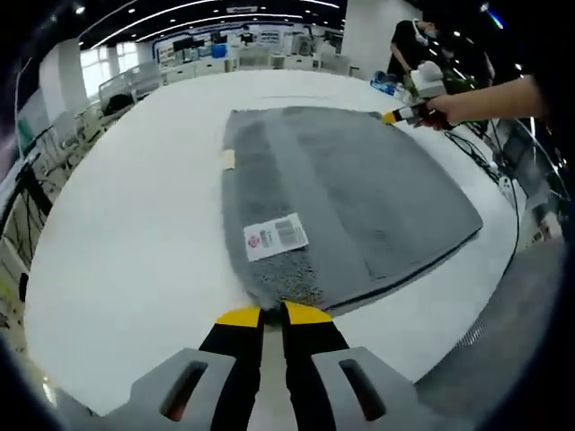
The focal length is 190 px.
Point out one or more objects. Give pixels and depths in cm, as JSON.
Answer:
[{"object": "grey towel", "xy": [359, 193], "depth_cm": 18.4}, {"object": "white table", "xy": [135, 242], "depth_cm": 14.6}, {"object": "small tag", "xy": [228, 159], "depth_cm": 22.0}, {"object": "white barcode label", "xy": [276, 237], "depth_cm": 14.7}]

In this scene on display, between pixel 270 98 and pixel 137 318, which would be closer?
pixel 137 318

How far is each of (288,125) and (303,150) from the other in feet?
0.254

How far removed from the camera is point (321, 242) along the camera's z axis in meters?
0.145

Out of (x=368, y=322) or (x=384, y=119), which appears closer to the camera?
(x=368, y=322)

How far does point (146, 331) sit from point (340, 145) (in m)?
0.303

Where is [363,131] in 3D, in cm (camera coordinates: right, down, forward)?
(14.2, -15.2, 28.6)

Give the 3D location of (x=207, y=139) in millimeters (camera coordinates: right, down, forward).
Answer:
(-115, -122, 260)

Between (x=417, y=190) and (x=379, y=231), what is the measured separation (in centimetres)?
10.7

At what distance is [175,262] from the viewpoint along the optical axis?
13.9 centimetres

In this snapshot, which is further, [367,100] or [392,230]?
[367,100]

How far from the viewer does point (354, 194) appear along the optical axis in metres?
0.182

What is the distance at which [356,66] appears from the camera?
7.104 feet

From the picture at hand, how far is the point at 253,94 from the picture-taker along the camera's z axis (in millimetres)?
423

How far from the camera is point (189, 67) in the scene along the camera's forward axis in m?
1.698

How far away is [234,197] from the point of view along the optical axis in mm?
177

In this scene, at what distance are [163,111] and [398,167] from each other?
538mm

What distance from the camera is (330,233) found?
0.496ft
